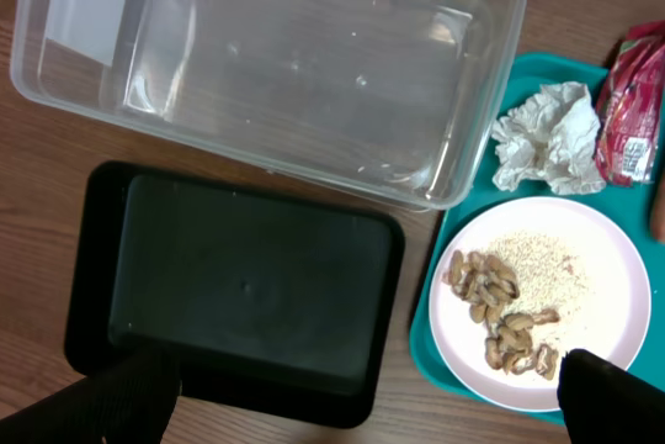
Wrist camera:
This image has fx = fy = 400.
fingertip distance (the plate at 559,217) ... 300mm.
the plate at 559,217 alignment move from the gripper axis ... Right 163mm, down 75mm.
